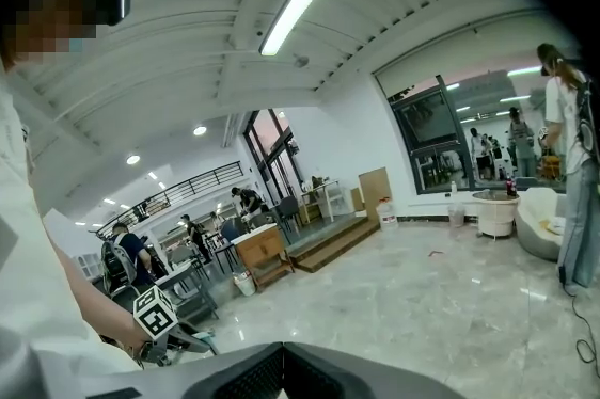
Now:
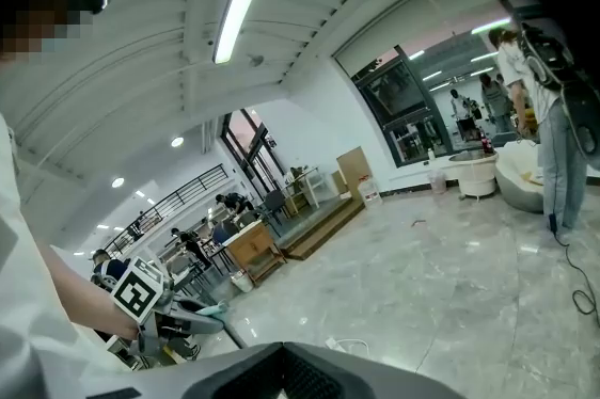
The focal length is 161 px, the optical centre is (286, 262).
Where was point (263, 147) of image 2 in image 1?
[284, 152]
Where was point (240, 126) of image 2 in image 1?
[265, 126]
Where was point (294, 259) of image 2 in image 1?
[302, 270]
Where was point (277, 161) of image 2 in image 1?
[296, 168]
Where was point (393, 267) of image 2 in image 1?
[410, 295]
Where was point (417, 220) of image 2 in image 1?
[435, 250]
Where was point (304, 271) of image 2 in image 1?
[313, 284]
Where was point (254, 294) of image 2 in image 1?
[256, 300]
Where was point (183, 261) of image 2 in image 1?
[185, 252]
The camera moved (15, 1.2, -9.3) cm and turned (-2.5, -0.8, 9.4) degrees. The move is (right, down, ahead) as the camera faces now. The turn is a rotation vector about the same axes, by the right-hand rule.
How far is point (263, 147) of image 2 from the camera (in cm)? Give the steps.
Match in image 1: (284, 152)
Lens distortion: too large to triangulate
Depth ≈ 425.0 cm
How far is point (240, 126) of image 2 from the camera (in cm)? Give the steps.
Match in image 1: (265, 126)
Lens distortion: too large to triangulate
Depth ≈ 414.6 cm
